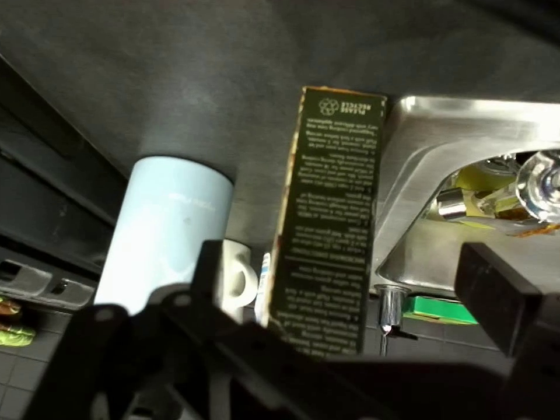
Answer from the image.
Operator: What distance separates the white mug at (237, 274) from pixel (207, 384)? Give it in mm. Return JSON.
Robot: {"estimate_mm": 369}
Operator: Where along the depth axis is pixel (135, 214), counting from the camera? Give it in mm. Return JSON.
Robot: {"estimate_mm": 273}
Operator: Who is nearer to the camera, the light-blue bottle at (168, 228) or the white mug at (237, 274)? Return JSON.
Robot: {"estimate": "light-blue bottle"}
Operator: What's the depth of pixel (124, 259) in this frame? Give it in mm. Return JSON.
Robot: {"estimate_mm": 260}
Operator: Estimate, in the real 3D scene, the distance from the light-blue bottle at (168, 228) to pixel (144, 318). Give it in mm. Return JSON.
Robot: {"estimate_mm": 163}
